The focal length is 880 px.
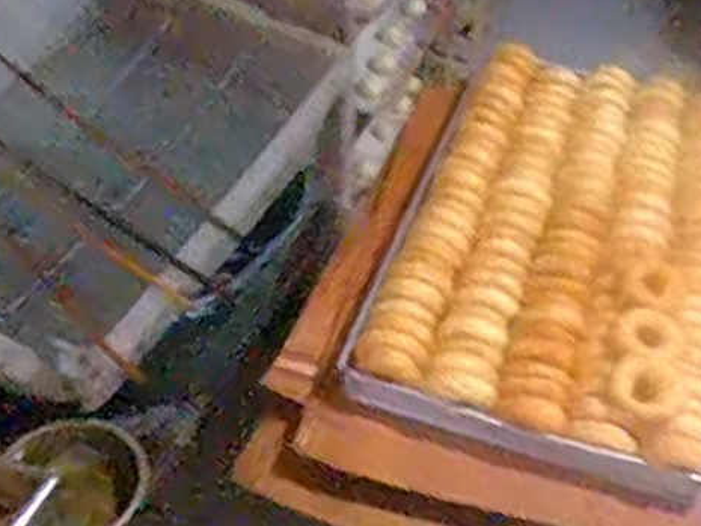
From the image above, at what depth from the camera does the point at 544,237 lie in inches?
40.87

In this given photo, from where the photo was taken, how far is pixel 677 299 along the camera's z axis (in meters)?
0.922

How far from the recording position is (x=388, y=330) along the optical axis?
2.930 feet

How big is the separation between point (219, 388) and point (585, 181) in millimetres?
516

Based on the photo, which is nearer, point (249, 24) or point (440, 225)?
point (440, 225)

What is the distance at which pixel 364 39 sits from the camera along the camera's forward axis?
161.3cm

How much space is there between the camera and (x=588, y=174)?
1.108 metres

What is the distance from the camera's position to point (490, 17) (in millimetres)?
2407

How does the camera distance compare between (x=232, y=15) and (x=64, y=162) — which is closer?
(x=64, y=162)

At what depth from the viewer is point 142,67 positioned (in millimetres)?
1280

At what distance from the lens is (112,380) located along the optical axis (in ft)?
3.148

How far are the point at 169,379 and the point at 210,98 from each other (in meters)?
0.486

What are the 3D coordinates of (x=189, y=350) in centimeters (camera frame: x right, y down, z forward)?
(-17.8, 9.7, 97.0)

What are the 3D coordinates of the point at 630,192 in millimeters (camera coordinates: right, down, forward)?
(345, -87, 1083)

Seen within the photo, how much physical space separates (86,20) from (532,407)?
0.871 meters

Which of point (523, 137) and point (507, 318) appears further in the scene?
point (523, 137)

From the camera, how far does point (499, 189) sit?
1.079m

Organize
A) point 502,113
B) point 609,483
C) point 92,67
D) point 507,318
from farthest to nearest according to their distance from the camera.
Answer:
point 92,67 > point 502,113 > point 507,318 > point 609,483

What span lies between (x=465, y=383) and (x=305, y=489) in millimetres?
192

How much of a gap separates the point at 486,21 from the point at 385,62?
33.13 inches

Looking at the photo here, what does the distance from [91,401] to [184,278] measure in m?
0.167

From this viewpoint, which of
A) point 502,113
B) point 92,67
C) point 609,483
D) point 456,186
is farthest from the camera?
point 92,67

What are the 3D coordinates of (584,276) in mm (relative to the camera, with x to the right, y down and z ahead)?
(267, 16, 1005)
